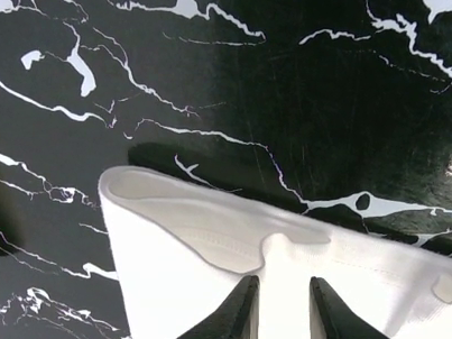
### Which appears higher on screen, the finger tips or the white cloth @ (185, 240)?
The white cloth @ (185, 240) is higher in the photo.

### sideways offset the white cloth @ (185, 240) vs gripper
The TCP must translate sideways to align with the white cloth @ (185, 240), by 1.5 in left.

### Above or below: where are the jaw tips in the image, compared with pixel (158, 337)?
The jaw tips appear above pixel (158, 337) in the image.

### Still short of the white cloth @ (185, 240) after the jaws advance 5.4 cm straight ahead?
Nope.

